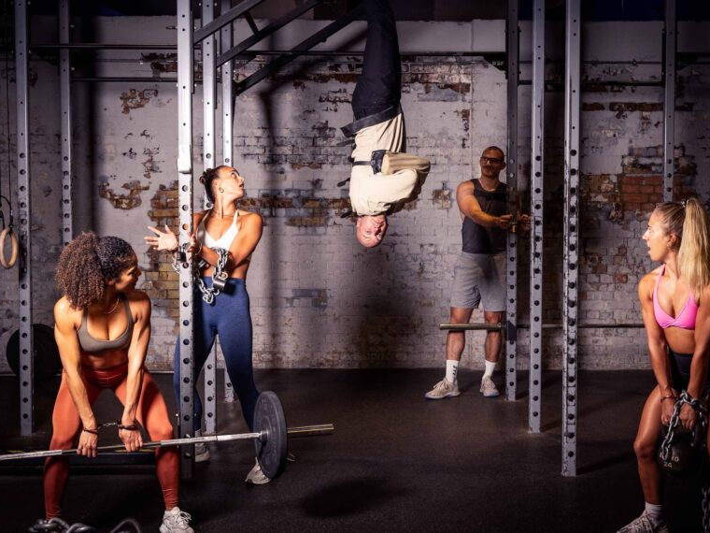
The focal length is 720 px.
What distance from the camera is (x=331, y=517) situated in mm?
3077

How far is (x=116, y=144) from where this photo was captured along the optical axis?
20.1 ft

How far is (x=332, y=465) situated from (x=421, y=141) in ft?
10.4

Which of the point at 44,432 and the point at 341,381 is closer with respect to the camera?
the point at 44,432

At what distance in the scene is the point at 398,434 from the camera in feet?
14.2

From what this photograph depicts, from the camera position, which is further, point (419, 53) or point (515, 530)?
point (419, 53)

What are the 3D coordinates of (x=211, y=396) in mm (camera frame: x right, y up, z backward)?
(-842, -765, -4261)

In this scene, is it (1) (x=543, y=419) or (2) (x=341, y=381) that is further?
(2) (x=341, y=381)

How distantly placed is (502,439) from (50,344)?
3478 millimetres

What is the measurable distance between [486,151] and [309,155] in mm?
1643

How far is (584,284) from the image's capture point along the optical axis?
614 cm

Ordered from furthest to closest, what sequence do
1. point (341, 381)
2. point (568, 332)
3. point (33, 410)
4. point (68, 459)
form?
point (341, 381) > point (33, 410) > point (568, 332) > point (68, 459)

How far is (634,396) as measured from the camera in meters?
5.28

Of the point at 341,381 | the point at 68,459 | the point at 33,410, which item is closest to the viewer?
the point at 68,459

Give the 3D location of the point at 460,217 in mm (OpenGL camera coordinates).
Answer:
(893, 416, -6116)

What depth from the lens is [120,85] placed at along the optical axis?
608 cm

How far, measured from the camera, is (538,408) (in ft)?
14.0

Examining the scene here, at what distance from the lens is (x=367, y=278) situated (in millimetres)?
6183

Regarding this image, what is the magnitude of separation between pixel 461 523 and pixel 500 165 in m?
2.85

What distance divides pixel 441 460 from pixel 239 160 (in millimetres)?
3329

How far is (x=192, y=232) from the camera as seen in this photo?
3346 mm

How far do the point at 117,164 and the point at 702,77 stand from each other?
500 cm

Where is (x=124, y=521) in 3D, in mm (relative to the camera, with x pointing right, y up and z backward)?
(-856, -946, -2704)
